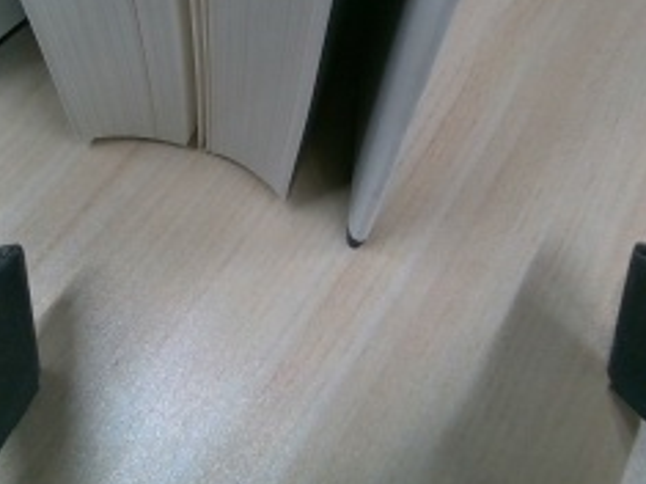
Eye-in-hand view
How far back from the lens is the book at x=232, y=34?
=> 0.086 metres
